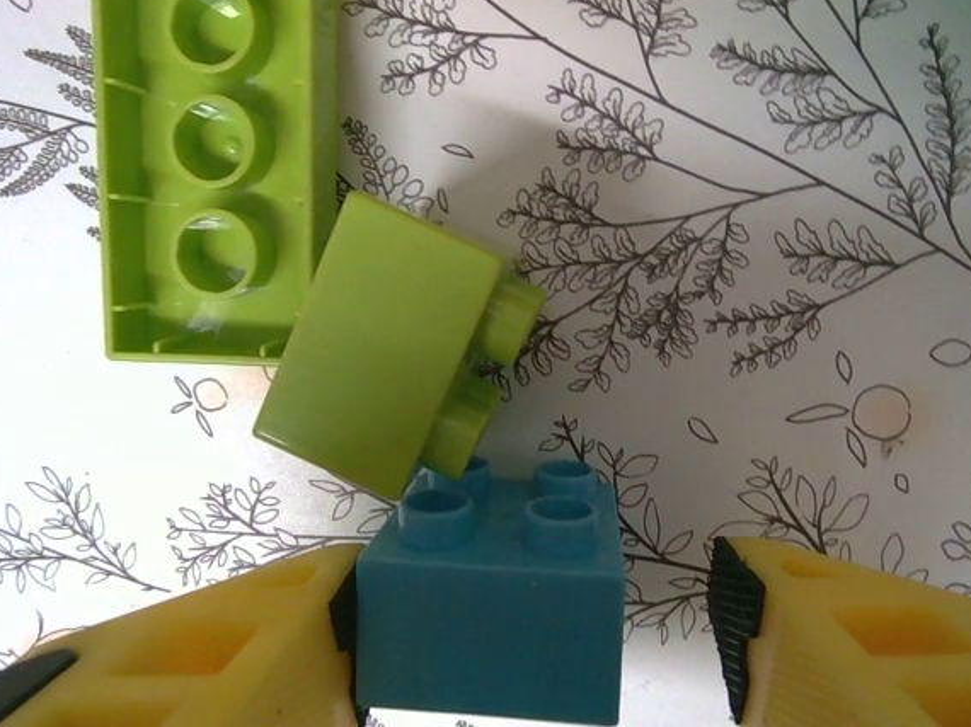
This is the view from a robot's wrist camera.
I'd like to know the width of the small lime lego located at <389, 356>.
2.6 cm
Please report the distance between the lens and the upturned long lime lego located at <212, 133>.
9.8 cm
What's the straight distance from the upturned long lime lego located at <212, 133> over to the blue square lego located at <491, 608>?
7.8 cm
